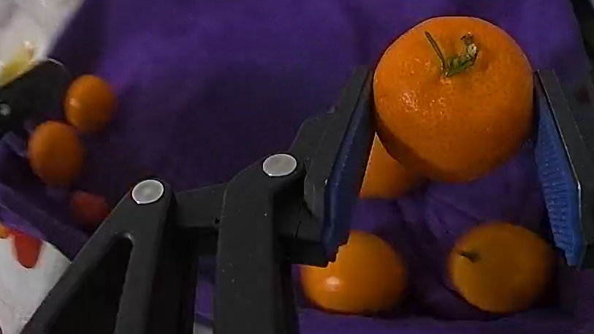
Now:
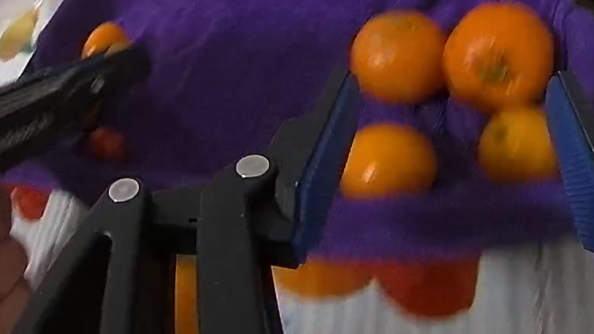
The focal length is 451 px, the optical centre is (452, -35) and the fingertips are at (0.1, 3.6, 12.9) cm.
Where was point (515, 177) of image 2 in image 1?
[491, 301]
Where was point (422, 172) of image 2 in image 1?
[388, 291]
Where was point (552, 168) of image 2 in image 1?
[532, 294]
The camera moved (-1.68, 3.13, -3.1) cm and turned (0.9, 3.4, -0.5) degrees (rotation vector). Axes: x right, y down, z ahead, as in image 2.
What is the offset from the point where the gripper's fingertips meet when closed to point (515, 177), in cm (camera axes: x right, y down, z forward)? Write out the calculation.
In image 1: (491, 301)
Lens distortion: too large to triangulate
Depth by eye ≈ 13.5 cm
Right of the camera ≈ 2.1 cm
Down from the camera ≈ 6.9 cm
Offset = (right, down, depth) − fingertips = (2.1, 6.9, 13.5) − (0.1, 3.6, 12.9) = (2.0, 3.3, 0.6) cm
Is that point where the fingertips would close? no
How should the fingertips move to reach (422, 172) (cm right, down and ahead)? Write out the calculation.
In image 1: (388, 291)
Lens distortion: too large to triangulate
Depth by eye ≈ 14.1 cm
Right of the camera ≈ -1.0 cm
Down from the camera ≈ 7.0 cm
Offset = (right, down, depth) − fingertips = (-1.0, 7.0, 14.1) − (0.1, 3.6, 12.9) = (-1.1, 3.4, 1.2) cm
Is that point where the fingertips would close? no
